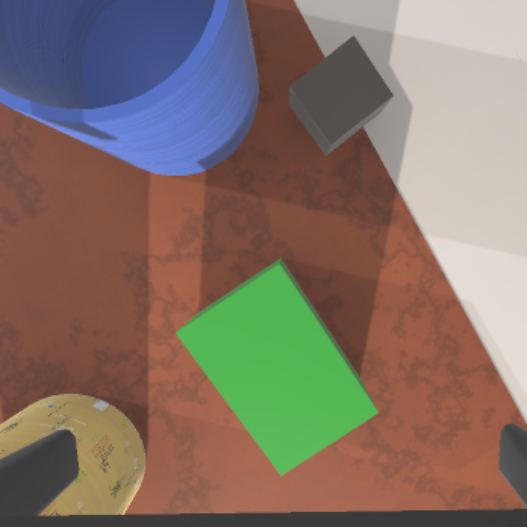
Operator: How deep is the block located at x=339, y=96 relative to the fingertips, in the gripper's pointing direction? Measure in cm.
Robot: 9.9 cm.
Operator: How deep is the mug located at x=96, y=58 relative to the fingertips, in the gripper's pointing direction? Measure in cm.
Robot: 11.8 cm.
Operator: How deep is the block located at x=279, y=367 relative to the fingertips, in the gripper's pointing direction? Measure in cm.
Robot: 7.0 cm.
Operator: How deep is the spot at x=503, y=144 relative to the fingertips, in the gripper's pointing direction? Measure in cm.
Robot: 13.6 cm.
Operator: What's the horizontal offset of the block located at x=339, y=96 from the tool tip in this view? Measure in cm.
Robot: 1.5 cm right.
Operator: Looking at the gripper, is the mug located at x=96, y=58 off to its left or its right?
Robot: Left.
